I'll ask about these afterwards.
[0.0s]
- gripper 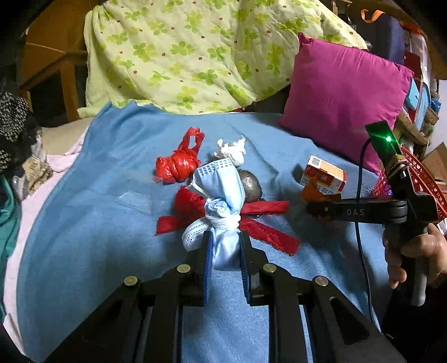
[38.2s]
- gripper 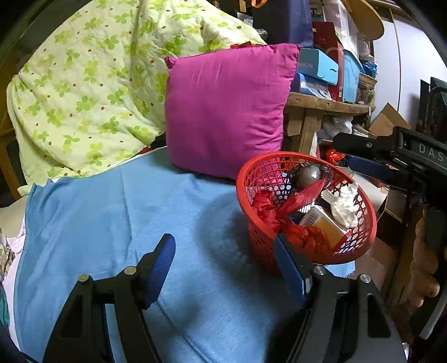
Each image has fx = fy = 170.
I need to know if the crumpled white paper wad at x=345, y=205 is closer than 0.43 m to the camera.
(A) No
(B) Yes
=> B
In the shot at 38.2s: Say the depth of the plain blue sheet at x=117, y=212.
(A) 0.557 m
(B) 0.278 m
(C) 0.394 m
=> C
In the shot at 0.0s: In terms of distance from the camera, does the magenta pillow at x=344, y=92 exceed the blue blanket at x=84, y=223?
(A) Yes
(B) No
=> A
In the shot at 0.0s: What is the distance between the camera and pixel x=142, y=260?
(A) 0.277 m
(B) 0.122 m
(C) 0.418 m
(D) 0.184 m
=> D
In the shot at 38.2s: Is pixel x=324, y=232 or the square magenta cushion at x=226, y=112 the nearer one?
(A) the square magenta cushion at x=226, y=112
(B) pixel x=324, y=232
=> B
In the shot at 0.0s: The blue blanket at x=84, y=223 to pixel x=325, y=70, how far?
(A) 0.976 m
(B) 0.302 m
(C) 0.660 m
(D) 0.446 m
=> C
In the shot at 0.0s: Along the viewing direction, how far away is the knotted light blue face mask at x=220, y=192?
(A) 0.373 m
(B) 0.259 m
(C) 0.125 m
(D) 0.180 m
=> C
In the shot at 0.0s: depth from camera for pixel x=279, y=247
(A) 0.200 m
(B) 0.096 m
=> A
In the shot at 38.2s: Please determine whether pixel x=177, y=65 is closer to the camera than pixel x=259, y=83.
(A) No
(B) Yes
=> A
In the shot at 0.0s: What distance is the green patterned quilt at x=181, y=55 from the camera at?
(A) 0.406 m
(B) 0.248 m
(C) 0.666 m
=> C
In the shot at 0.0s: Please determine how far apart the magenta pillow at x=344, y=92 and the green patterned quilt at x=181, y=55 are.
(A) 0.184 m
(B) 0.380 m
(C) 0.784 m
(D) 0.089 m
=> C
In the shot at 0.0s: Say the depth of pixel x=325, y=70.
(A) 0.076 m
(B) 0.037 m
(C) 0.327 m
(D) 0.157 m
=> C
